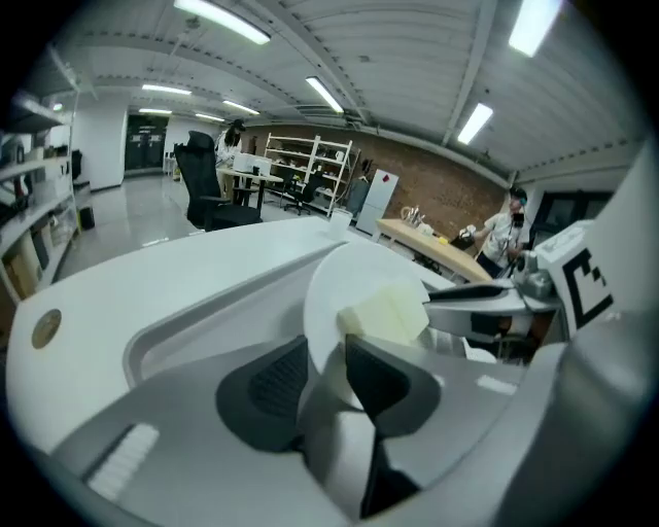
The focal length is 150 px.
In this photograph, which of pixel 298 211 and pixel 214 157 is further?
pixel 298 211

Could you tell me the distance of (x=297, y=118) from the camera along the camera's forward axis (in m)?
3.568

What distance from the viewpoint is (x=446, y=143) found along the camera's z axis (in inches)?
91.84

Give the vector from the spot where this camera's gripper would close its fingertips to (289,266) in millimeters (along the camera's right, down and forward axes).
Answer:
(-59, -48, 94)

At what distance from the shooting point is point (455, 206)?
281.2 centimetres

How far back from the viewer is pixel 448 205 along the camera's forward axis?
2.883 m

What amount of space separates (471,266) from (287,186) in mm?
3592

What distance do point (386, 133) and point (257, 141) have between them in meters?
4.360

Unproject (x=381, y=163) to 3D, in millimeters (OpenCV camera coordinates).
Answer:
(1276, -2371, 3230)

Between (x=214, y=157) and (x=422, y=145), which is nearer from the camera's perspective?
(x=214, y=157)

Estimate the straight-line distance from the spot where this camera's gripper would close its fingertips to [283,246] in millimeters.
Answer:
206

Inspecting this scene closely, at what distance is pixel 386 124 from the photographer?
2728 millimetres

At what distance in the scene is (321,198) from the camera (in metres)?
4.099

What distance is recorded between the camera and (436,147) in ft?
7.841

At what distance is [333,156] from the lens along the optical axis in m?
3.507

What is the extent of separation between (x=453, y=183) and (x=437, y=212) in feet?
2.520

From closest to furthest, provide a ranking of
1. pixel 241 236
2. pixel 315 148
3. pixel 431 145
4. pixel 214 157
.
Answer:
1. pixel 241 236
2. pixel 214 157
3. pixel 431 145
4. pixel 315 148

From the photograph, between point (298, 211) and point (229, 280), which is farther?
point (298, 211)

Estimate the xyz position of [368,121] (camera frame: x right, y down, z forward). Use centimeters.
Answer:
(92.3, -323.4, 278.9)

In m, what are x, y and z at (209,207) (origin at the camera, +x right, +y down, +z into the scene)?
(-0.810, -0.377, 0.881)

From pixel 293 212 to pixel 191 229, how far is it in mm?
2078

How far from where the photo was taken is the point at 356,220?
145.33 inches

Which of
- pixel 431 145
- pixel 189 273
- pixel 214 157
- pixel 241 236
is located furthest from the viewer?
pixel 431 145

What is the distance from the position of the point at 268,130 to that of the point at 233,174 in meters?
4.478

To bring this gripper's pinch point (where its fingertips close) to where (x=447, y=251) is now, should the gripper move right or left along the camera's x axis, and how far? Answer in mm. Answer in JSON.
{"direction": "right", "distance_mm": 866}

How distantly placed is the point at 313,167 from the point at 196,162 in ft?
11.127
